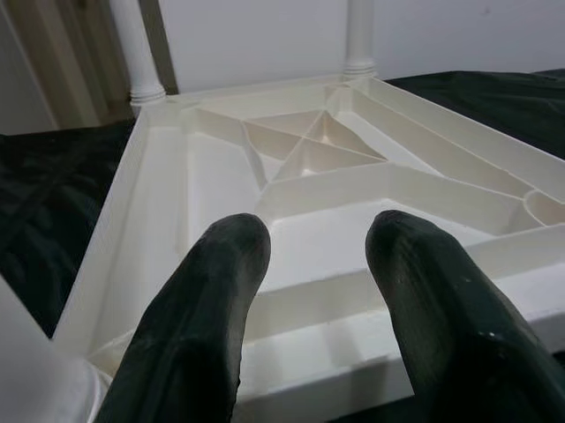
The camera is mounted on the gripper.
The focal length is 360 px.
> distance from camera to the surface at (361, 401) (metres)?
0.132m.
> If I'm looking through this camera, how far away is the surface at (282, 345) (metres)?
0.154m.
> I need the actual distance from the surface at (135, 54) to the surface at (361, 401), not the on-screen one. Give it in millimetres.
491mm.
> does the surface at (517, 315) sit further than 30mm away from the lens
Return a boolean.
True
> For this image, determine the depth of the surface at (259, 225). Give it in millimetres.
99mm.
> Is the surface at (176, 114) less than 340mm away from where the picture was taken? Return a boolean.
False
